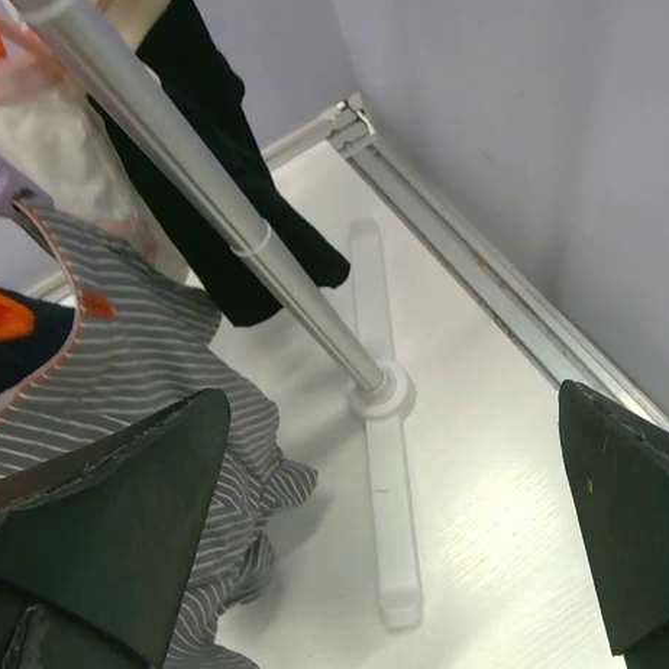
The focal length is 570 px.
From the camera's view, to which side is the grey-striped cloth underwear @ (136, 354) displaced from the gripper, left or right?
Left.

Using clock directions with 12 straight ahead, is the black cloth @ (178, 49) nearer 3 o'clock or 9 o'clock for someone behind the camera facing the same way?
9 o'clock.

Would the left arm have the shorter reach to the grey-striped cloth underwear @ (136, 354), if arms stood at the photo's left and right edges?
Yes.

